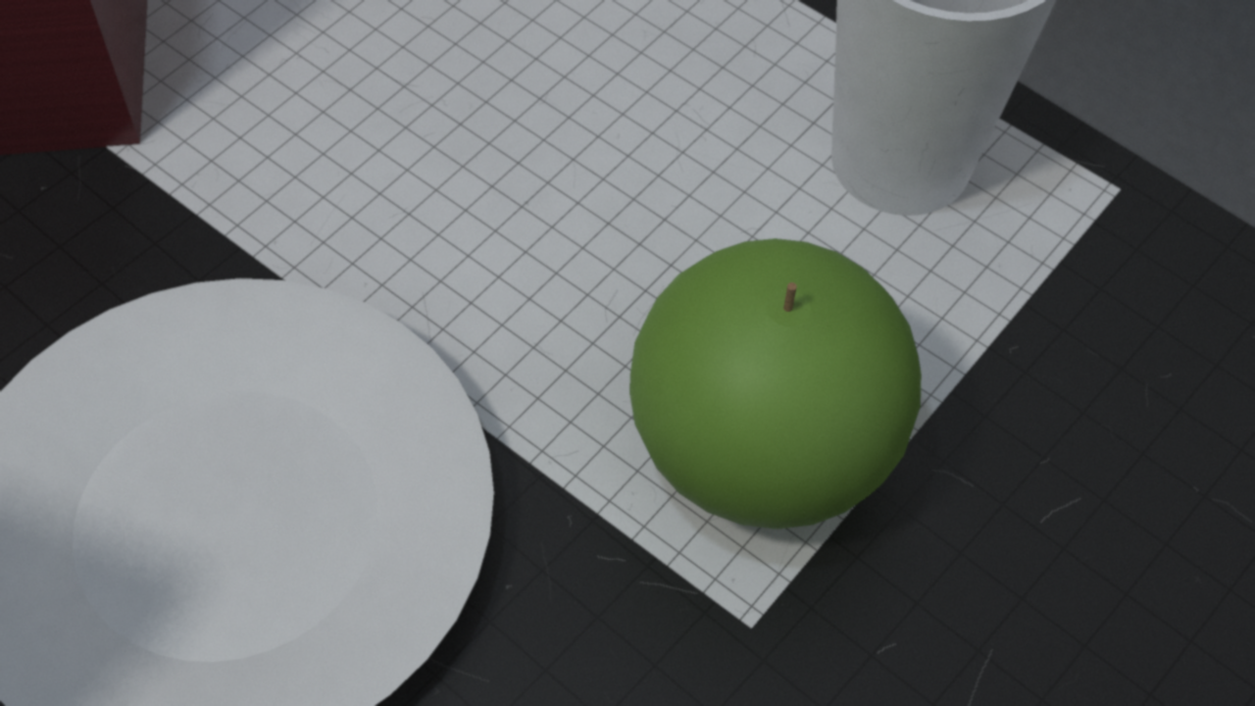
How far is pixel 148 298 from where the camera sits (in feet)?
1.709

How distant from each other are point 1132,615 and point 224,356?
0.285 metres

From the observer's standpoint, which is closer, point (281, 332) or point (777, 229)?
point (281, 332)

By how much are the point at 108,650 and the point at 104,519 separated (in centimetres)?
4.4

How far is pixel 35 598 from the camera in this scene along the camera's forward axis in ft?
1.546

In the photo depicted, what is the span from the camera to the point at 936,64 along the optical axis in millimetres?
491

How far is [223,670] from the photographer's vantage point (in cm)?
46.5

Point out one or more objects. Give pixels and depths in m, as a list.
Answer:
- plate [234, 504]: 0.495 m

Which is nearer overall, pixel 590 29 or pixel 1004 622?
pixel 1004 622

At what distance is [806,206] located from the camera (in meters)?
0.566

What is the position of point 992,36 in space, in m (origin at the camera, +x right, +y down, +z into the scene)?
(0.105, -0.091, 0.480)

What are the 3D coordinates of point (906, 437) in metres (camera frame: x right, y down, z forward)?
(0.078, 0.024, 0.465)

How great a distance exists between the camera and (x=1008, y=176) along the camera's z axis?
575 millimetres

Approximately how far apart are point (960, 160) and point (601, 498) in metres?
0.162

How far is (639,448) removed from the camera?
513 mm

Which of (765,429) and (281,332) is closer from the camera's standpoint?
(765,429)

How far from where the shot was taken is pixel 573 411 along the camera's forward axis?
1.707 feet

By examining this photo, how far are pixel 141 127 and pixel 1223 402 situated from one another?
37.3 centimetres
